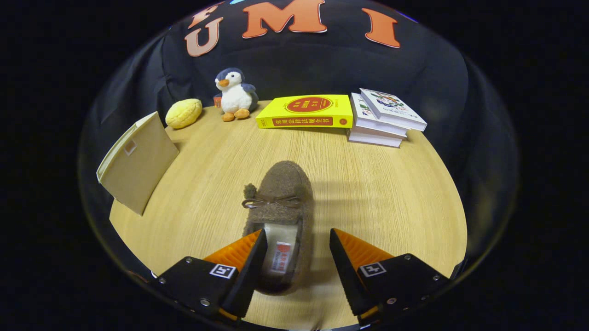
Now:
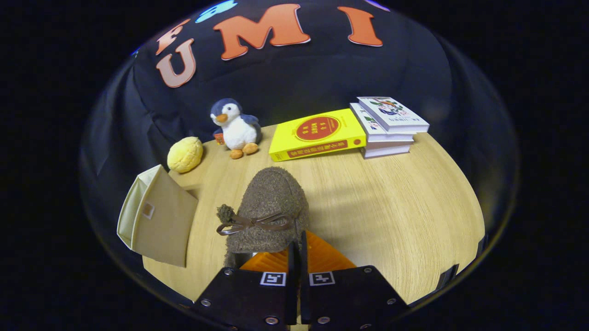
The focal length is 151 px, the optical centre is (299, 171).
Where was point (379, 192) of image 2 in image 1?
[351, 174]
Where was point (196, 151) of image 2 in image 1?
[194, 110]
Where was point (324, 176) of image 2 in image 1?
[301, 147]
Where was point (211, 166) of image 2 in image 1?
[203, 126]
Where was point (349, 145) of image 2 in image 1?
[334, 123]
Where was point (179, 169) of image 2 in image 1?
[174, 124]
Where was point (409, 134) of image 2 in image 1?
[402, 127]
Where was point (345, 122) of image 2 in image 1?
[337, 104]
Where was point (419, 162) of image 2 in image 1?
[407, 158]
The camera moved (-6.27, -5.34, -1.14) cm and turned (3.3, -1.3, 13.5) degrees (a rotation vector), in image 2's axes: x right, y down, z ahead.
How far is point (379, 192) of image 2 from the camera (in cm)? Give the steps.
In image 1: (351, 174)
Lens distortion: too large to triangulate
Depth ≈ 28.4 cm
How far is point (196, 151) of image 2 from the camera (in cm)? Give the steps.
In image 1: (194, 110)
Lens distortion: too large to triangulate
Depth ≈ 47.5 cm
